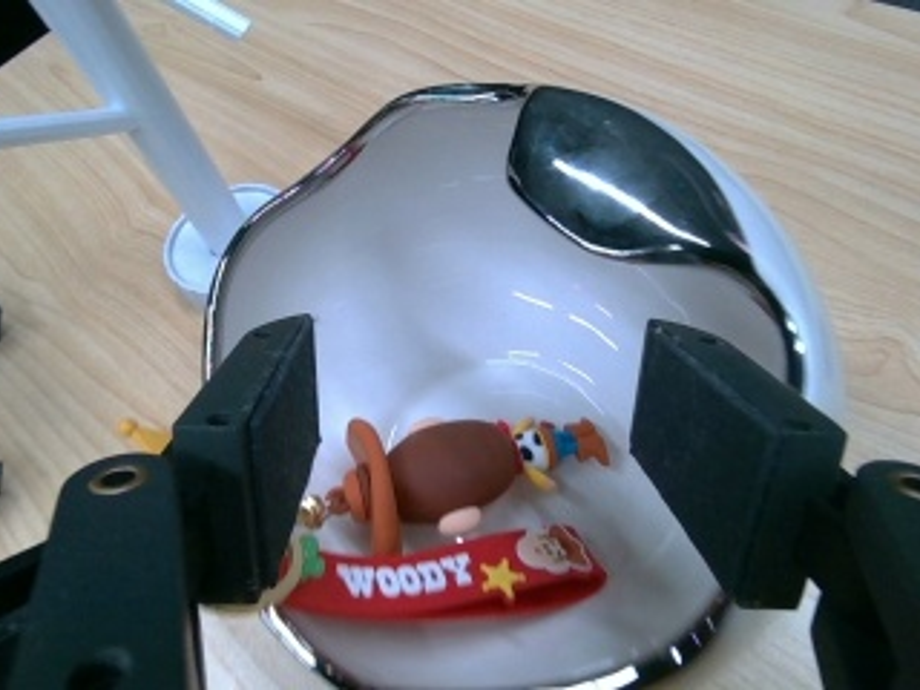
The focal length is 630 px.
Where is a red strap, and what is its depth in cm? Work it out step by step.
Position in the image: (524, 582)
Endpoints: (442, 548), (445, 617)
Span in the image = √((445 - 442)² + (617 - 548)²) = 69 px
True span ≈ 1.4 cm
Depth = focal length · true span / span in the image = 630 · 1.4 / 69 = 12.8 cm
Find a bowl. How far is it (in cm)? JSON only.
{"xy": [461, 294], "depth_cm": 17.6}
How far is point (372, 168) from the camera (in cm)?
15.6
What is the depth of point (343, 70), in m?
0.320
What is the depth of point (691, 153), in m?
0.100
